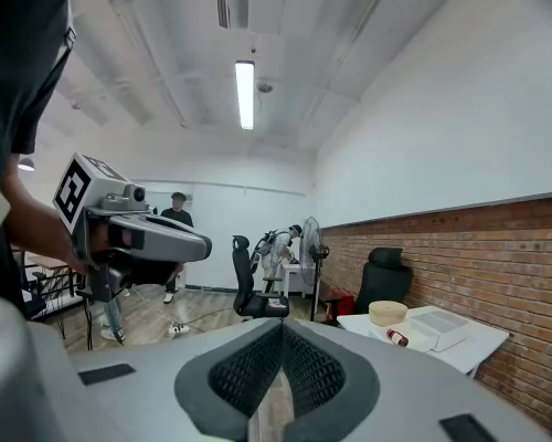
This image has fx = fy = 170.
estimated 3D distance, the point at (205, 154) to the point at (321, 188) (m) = 2.48
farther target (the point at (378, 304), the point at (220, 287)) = point at (220, 287)
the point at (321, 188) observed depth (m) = 3.10
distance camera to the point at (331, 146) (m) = 2.78
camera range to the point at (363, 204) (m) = 1.74
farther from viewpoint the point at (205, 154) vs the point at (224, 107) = point at (205, 154)
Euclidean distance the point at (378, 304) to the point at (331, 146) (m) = 2.72
